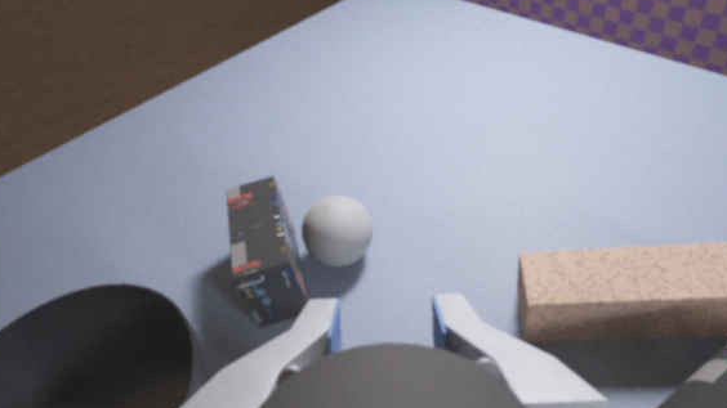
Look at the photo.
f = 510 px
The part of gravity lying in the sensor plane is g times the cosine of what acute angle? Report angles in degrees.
44
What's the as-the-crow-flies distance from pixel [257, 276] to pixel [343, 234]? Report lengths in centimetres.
7
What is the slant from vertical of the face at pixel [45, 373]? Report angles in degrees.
19
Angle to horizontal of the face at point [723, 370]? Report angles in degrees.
43
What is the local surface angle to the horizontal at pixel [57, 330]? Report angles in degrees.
80
